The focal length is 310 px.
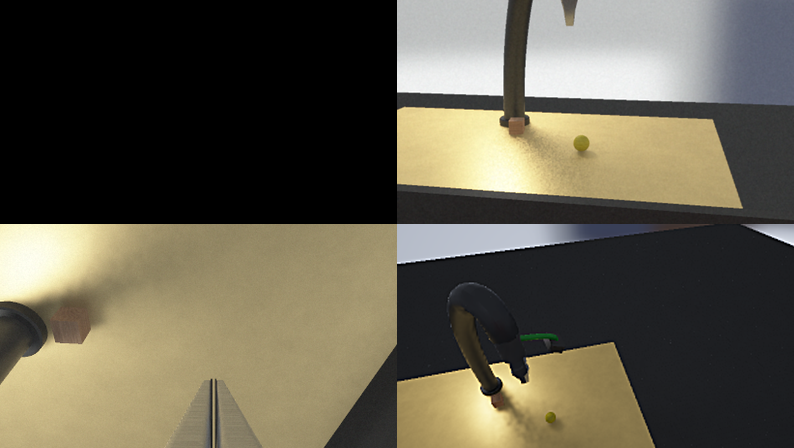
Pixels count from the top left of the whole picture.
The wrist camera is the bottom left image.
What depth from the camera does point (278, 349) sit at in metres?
0.487

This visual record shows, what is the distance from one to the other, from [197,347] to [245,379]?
105 mm

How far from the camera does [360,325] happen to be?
45.5cm

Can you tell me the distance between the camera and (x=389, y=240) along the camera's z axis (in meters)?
0.383

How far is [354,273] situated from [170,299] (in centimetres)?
25.6

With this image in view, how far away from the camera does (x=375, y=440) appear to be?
0.682 metres

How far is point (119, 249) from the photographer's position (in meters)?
0.407

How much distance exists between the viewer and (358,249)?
1.283 feet

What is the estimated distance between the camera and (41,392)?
56.3 centimetres

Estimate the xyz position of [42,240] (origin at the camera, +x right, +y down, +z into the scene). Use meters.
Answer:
(-0.202, -0.123, 0.406)

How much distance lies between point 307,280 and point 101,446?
511mm

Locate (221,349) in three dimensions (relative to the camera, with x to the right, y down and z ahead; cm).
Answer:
(3.7, 2.1, 49.2)

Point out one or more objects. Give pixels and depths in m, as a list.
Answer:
- block (70,325): 0.433 m

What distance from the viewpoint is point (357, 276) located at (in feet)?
1.352
